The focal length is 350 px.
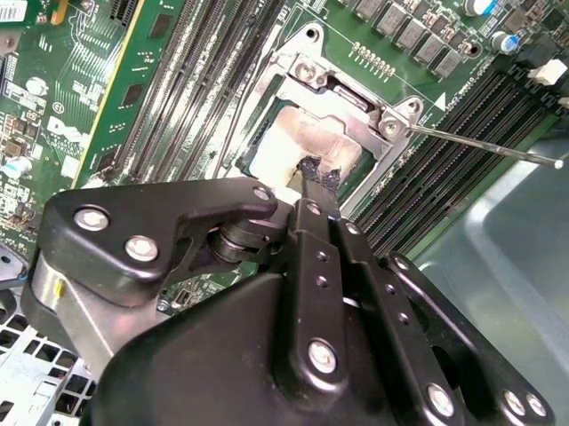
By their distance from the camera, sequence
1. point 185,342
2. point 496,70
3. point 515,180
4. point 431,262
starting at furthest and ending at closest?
point 431,262, point 515,180, point 496,70, point 185,342

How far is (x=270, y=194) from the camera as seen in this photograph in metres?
0.118

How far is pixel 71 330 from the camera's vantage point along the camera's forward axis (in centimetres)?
7.0

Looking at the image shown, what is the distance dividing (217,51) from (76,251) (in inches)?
4.37

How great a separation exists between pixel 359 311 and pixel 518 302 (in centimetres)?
9.3

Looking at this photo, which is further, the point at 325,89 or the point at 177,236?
the point at 325,89

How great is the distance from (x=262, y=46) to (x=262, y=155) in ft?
0.153

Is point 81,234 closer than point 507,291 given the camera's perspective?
Yes

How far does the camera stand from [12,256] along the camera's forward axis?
226mm

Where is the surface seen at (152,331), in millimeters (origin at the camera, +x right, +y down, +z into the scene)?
(-23, 21, 61)

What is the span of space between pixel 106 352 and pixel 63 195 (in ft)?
0.108

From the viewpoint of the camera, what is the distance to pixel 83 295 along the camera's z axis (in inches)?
2.67

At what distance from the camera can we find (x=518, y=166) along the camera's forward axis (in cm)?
17.5

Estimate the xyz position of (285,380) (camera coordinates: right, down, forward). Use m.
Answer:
(0.000, 0.029, 0.061)

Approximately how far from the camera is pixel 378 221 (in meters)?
0.191

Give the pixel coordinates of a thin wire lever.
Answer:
(481, 145)

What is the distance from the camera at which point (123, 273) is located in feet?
0.211

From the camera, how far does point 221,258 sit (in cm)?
10.8
